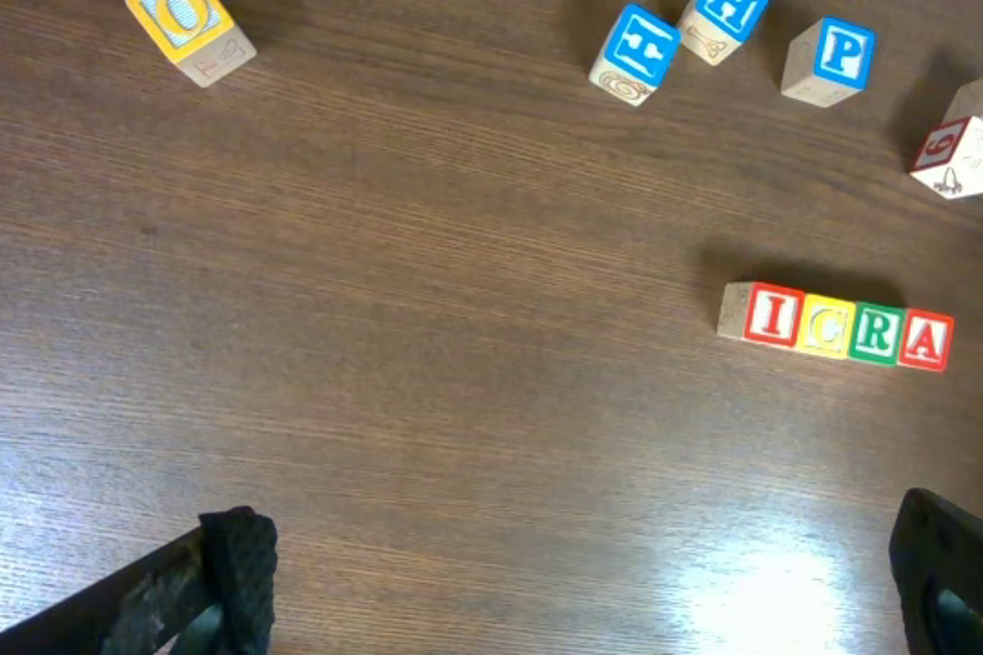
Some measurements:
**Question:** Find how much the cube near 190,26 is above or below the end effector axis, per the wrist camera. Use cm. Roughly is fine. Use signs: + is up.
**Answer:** +8

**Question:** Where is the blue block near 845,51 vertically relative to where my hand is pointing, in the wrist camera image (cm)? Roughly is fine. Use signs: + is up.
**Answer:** +7

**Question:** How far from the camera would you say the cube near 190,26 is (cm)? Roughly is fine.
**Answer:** 24

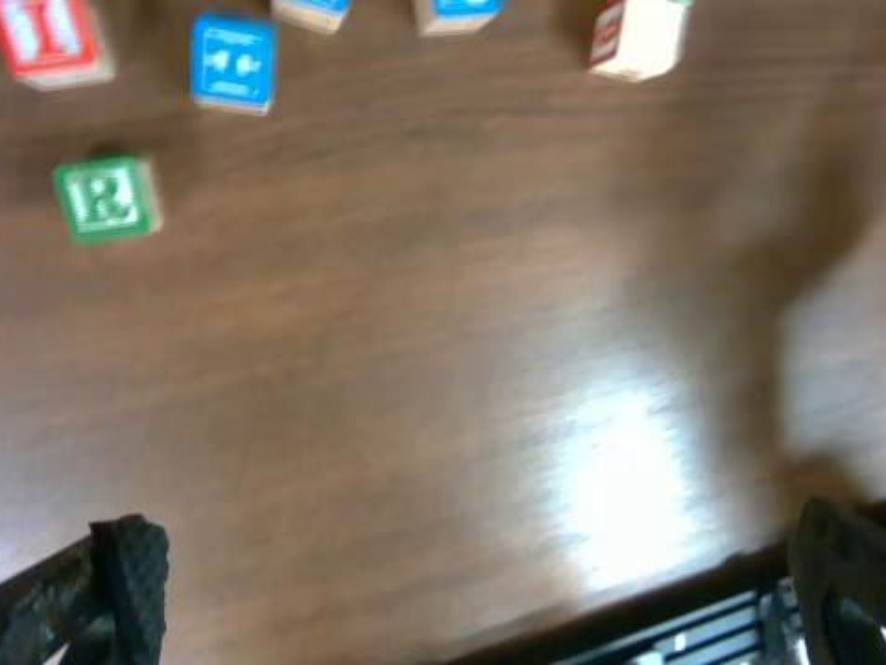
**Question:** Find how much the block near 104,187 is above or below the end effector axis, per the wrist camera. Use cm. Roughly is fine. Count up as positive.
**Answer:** +2

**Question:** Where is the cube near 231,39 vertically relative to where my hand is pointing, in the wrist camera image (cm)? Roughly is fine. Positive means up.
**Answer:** +7

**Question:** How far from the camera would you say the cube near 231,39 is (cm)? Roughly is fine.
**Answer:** 24

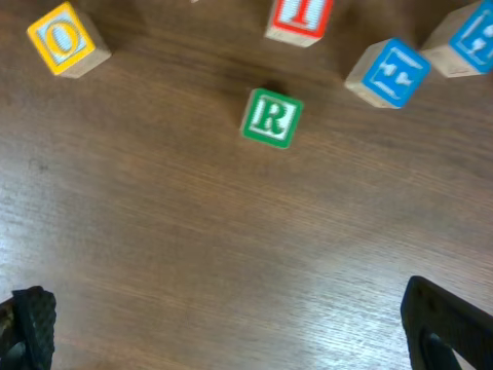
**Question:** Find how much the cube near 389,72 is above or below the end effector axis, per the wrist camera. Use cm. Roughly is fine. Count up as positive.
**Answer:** +5

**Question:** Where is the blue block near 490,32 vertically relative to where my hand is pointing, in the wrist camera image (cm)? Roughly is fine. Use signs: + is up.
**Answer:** +7

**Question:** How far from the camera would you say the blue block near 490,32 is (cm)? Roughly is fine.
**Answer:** 19

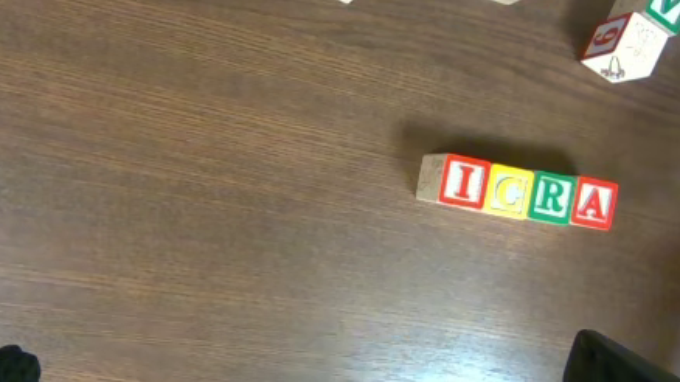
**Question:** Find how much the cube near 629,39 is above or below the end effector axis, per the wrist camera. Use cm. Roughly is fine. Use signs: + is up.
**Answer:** +2

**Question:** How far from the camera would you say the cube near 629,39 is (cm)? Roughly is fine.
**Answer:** 31

